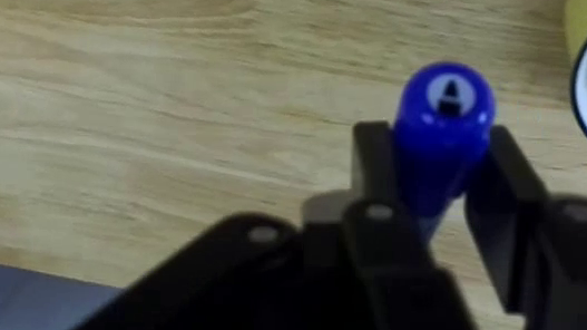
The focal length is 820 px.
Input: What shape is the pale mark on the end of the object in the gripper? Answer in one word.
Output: Round
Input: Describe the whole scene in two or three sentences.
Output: A black gripper is holding a blue marker-like object over a light wooden surface. Part of a yellow object with a white, dark-rimmed area shows at the right edge. A grey area is visible in the lower left corner.
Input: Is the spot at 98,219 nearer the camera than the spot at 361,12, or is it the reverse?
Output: In the depth comparison of the spot at 98,219 and the spot at 361,12, the closer one is the spot at 361,12.
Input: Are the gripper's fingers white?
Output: No, the gripper's fingers are black.
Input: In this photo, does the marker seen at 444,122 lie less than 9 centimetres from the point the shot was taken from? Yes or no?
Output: no
